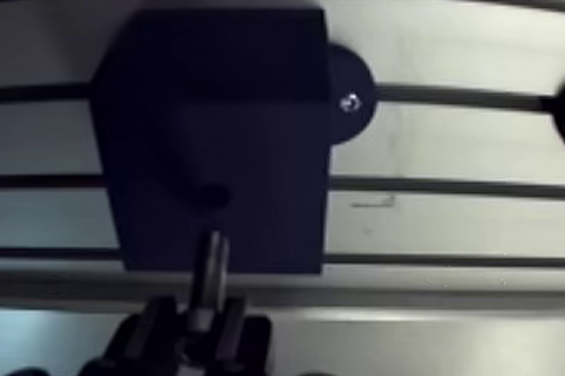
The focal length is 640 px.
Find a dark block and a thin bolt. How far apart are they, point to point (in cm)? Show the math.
Dark block: at (211, 111), depth: about 18.5 cm
Thin bolt: at (207, 270), depth: about 18.7 cm
Offset in the image plane: about 4.7 cm
Depth offset = 18.7 - 18.5 = 0.2 cm
Total distance = sqrt(offset in the image plane^2 + depth offset^2) = sqrt(4.7^2 + 0.2^2) = 4.7 cm
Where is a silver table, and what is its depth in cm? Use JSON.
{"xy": [509, 245], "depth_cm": 32.3}
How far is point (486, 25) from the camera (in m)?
0.234
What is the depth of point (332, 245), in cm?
32.2
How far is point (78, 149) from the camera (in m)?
0.276
